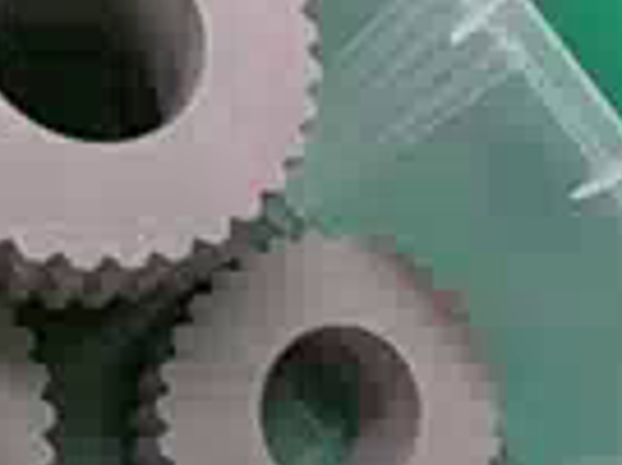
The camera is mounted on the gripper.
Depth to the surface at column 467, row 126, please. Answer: About 253 millimeters.
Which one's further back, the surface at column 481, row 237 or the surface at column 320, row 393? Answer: The surface at column 320, row 393.
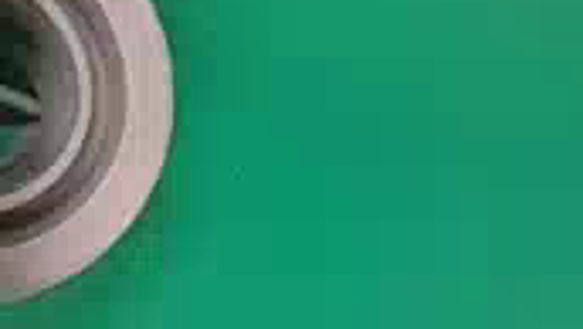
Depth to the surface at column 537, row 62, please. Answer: About 343 millimeters.
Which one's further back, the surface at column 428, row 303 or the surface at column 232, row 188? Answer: The surface at column 428, row 303.
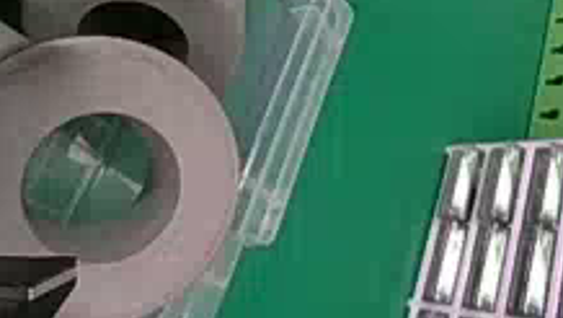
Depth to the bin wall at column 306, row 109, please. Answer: About 270 millimeters.
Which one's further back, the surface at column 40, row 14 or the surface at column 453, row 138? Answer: The surface at column 453, row 138.
